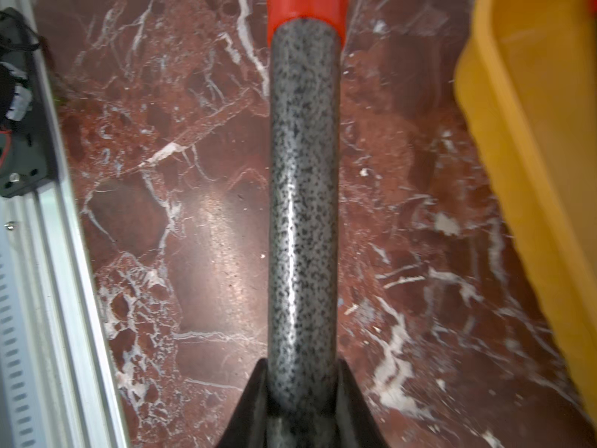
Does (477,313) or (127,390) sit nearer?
(477,313)

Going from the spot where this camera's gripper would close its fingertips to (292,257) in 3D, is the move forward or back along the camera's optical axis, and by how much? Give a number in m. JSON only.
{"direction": "back", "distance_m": 0.025}

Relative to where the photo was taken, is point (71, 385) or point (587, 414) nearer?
point (587, 414)

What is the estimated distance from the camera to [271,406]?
0.227ft

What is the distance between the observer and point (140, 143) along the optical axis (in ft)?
0.859

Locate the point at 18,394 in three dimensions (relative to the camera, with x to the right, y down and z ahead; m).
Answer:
(-0.295, 0.168, 0.264)

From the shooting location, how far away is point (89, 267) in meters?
0.263

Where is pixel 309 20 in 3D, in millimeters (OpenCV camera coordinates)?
(3, -52, 70)

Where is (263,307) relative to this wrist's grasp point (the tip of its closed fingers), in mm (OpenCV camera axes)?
(-32, 19, 134)

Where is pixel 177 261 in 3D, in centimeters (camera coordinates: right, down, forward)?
(-11.8, 3.4, 24.6)

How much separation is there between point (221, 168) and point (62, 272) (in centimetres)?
20.2

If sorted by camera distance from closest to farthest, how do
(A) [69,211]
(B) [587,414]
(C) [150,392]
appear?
(B) [587,414]
(C) [150,392]
(A) [69,211]

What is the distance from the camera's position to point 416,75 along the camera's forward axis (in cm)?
21.8

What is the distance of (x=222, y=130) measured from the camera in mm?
247

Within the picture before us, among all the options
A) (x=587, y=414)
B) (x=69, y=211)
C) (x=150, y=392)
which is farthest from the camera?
(x=69, y=211)

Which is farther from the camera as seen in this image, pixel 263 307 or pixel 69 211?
pixel 69 211

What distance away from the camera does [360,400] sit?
0.207 feet

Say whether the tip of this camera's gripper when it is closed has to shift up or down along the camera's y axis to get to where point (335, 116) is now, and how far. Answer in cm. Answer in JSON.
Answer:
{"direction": "up", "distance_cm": 8.1}

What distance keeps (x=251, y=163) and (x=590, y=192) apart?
0.880 ft

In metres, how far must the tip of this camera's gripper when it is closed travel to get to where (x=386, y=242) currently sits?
0.145

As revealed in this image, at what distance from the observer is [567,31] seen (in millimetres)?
193

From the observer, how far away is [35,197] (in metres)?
0.279

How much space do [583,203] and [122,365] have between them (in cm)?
41.7

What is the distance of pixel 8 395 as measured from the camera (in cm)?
26.7

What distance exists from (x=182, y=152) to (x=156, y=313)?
0.150 metres

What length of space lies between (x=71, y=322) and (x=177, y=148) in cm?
20.2

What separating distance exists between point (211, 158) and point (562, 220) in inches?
10.10
